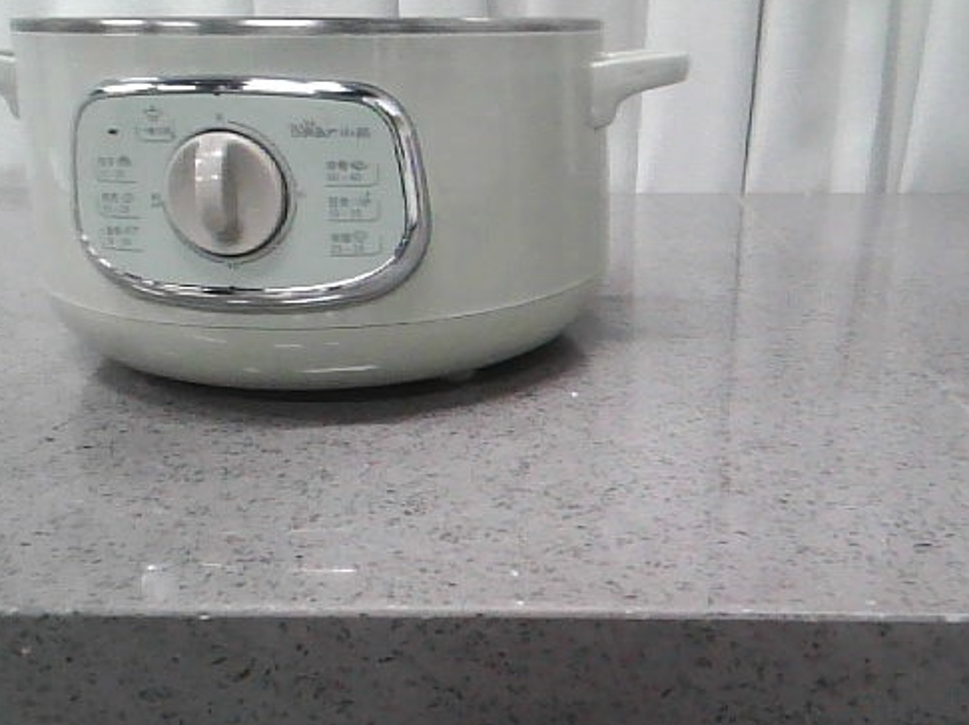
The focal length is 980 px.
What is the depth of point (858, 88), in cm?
81.5
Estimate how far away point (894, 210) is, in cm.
85.0
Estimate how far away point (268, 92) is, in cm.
31.2
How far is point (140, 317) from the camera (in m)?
0.351
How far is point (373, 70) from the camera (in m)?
0.318
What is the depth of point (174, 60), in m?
0.315
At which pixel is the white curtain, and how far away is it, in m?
(782, 92), 0.800 m
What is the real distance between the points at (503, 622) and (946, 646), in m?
0.114
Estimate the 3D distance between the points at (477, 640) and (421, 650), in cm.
1.5
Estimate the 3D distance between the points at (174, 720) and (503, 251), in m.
0.195
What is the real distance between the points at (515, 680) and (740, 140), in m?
0.672
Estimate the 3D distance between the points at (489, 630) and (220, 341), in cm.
15.9
